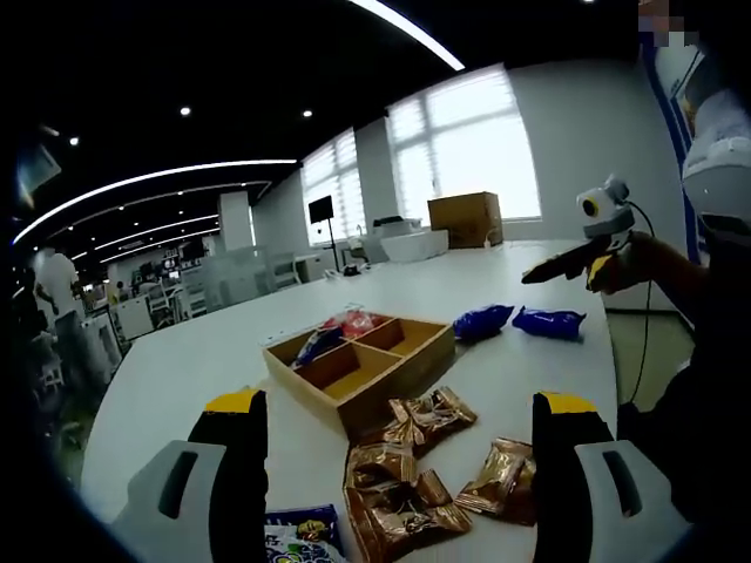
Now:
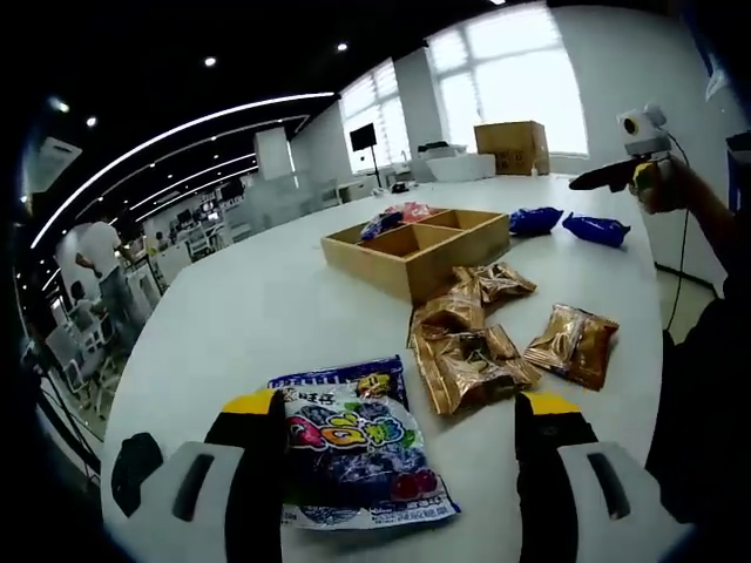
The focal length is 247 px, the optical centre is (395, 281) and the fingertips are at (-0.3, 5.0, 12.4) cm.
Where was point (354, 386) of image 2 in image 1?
[294, 529]
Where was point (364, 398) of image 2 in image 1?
[304, 540]
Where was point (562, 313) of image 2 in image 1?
[499, 456]
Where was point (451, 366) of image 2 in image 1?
[380, 519]
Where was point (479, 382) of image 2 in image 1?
[406, 535]
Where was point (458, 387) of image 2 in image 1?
[386, 539]
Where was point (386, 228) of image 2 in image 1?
[325, 348]
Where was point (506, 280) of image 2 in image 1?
[444, 413]
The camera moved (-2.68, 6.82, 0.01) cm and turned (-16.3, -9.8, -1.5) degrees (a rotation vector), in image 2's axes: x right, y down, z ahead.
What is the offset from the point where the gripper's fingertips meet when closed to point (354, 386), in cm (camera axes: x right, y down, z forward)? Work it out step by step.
Match in image 1: (294, 529)
Lens distortion: too large to triangulate
Depth ≈ 14.2 cm
Right of the camera ≈ -2.5 cm
Down from the camera ≈ 6.5 cm
From the fingertips = (right, down, depth) - fingertips = (-2.5, 6.5, 14.2) - (-0.3, 5.0, 12.4) = (-2.2, 1.5, 1.8) cm
Would closing now pinch that exact spot? no
